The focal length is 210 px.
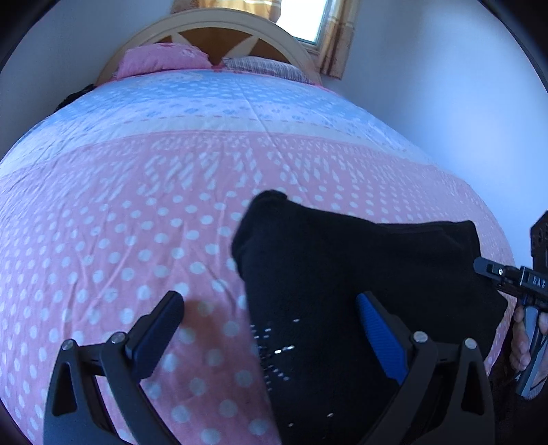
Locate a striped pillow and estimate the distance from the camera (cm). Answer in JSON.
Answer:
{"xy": [263, 67], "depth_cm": 107.2}

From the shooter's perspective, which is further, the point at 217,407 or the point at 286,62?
the point at 286,62

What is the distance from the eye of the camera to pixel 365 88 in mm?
1577

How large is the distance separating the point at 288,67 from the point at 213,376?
1639 millimetres

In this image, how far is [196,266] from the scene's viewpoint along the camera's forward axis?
13.2cm

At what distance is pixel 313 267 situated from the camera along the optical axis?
0.339 feet

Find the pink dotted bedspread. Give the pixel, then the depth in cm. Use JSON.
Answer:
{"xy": [120, 223], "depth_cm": 14.1}

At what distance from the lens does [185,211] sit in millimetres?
163

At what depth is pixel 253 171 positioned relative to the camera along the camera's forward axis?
0.220 metres

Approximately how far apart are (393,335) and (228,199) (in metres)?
0.160

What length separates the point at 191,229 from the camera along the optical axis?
0.498ft

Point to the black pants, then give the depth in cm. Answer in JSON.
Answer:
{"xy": [342, 274], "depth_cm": 10.8}

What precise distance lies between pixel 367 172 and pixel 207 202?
22.9cm

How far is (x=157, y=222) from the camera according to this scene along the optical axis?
150 mm

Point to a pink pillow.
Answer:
[160,61]

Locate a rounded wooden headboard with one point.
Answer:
(212, 27)

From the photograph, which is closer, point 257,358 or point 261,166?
point 257,358

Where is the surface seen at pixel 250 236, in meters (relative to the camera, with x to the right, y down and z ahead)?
(-0.010, 0.002, 0.120)

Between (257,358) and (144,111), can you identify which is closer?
(257,358)

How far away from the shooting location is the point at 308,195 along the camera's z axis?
20.6cm

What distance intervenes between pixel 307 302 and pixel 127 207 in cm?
16.3

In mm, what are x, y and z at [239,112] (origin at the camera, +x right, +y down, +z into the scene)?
(-54, -239, 361)
